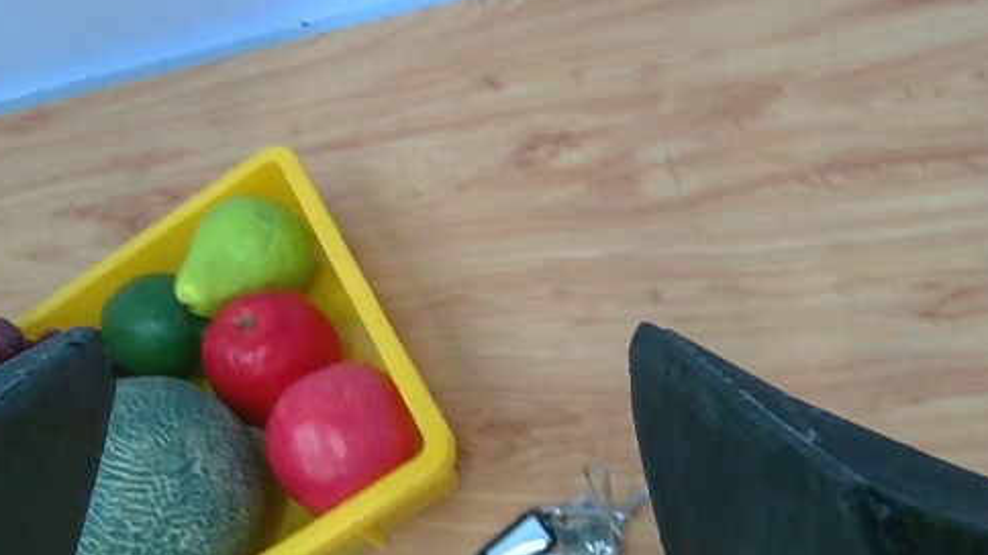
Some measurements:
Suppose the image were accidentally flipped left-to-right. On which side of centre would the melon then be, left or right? Right.
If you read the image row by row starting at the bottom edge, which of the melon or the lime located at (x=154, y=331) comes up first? The melon.
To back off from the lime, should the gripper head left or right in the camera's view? Right.
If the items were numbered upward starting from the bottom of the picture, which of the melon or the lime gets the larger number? The lime.
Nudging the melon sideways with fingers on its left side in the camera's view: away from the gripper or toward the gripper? Toward the gripper.
